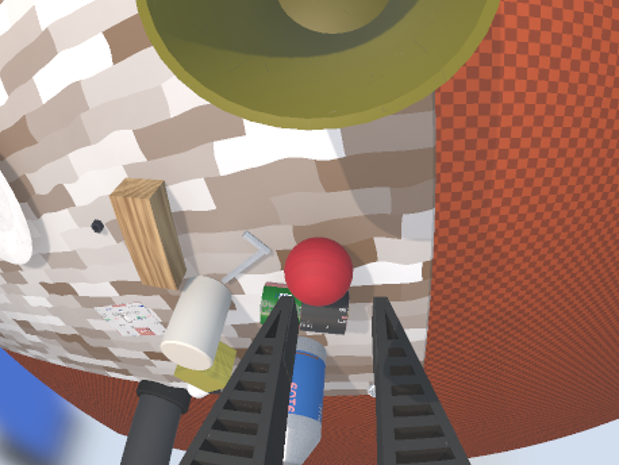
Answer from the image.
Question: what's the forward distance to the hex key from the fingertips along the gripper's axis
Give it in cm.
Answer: 8.2 centimetres

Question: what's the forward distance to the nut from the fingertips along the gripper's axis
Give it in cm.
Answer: 8.1 centimetres

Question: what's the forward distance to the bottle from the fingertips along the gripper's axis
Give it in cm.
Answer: 2.2 centimetres

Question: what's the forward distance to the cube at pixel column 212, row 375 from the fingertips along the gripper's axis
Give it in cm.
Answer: 5.3 centimetres

